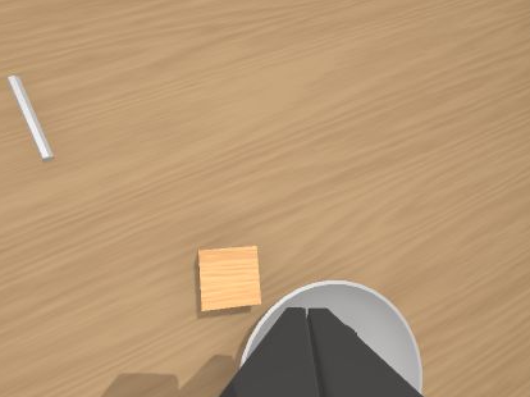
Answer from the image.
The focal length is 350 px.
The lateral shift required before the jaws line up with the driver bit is 20.1 cm to the left.
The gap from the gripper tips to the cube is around 15.6 cm.
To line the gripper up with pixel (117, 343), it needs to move 13.4 cm to the left.
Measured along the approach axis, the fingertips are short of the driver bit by 19.3 cm.
